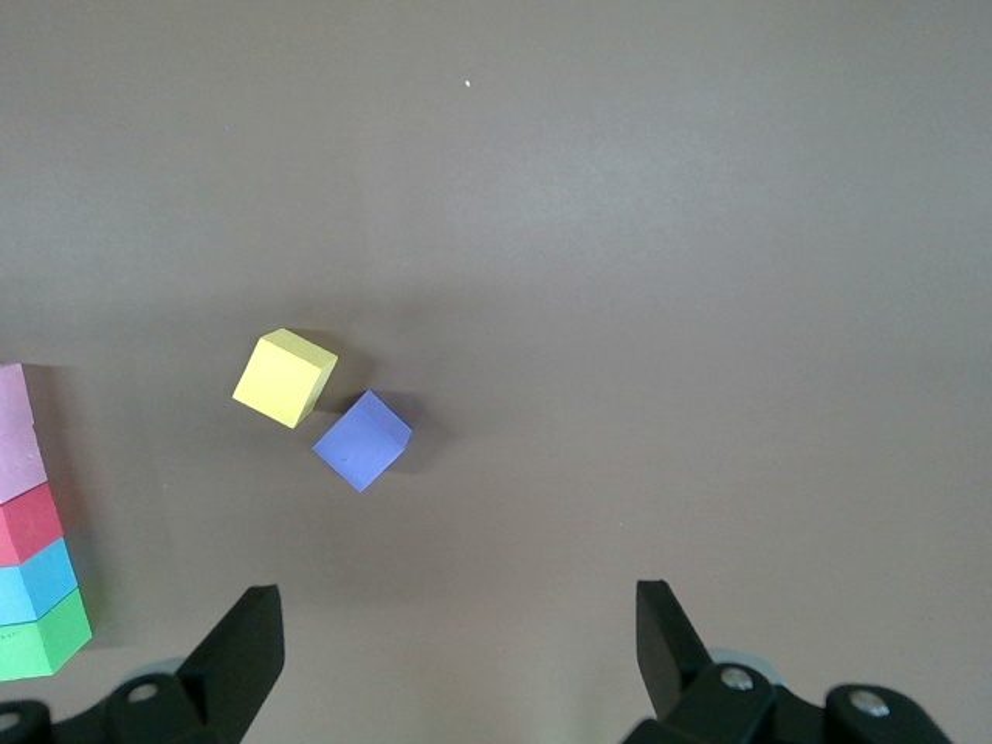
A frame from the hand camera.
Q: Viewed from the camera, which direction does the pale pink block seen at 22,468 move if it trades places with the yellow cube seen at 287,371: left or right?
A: Right.
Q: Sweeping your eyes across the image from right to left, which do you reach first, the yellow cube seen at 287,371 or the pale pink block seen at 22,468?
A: The yellow cube.
